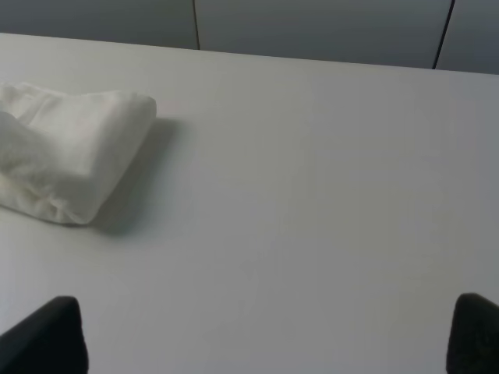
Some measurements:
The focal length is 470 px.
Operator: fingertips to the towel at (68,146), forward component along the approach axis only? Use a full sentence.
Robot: Projected onto the approach axis, the distance from the fingertips to the towel at (68,146) comes to 14.0 inches.
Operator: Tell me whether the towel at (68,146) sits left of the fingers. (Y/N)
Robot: Y
